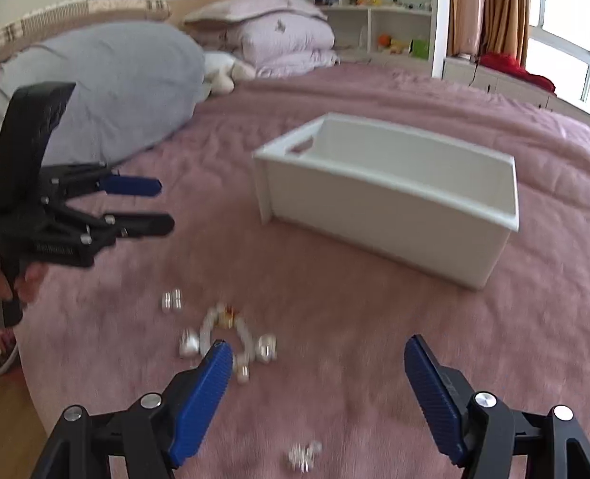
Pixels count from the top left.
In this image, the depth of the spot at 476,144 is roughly 20.1 inches.
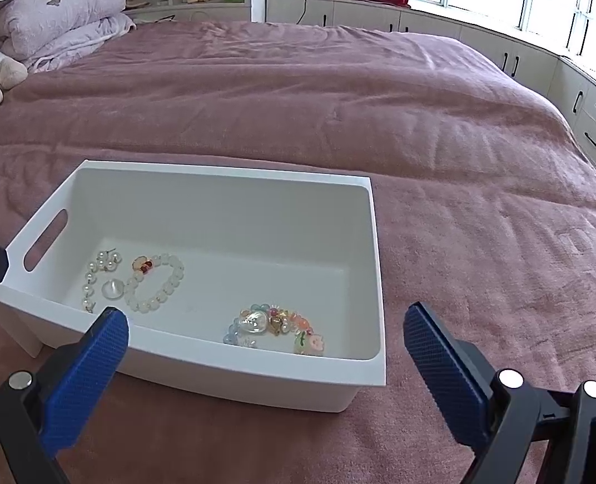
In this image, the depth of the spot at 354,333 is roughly 10.5 inches.
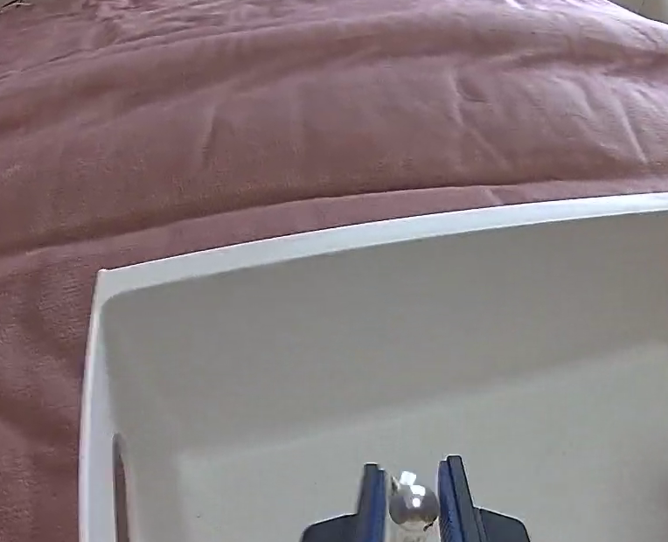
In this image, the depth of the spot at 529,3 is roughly 32.0 inches.
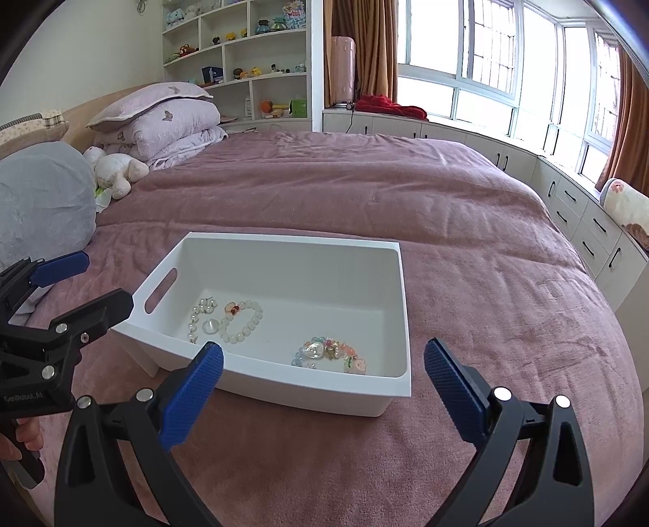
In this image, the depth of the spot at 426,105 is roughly 70.5 inches.
